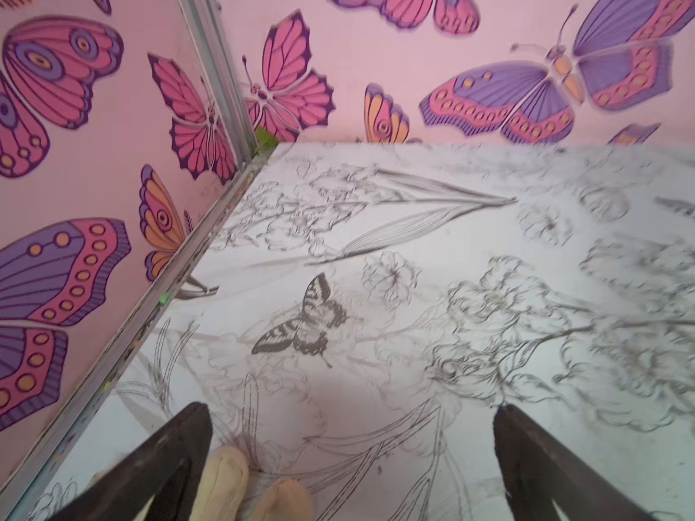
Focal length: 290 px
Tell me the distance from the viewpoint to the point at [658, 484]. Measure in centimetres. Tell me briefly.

About 15.9 centimeters from the camera.

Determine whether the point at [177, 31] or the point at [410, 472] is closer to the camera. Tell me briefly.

the point at [410, 472]

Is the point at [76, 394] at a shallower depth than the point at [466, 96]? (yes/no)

yes

